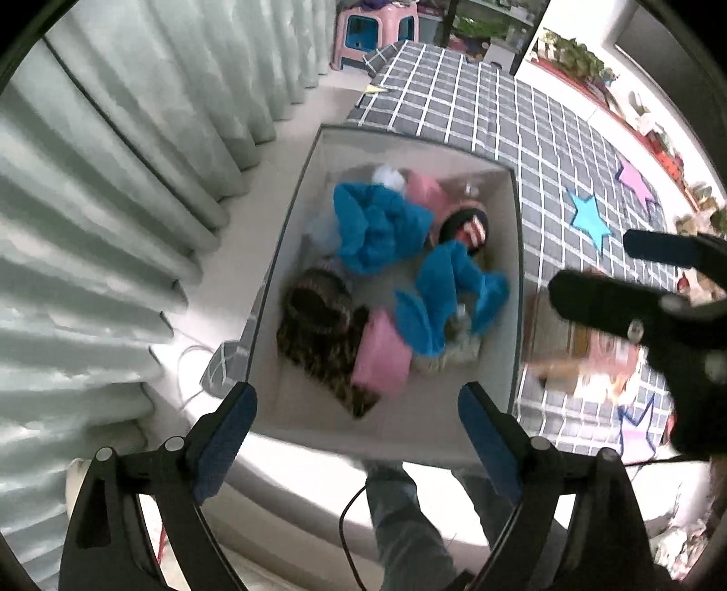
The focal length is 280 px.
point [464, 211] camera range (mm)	221
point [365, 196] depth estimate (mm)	242
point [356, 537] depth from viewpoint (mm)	701
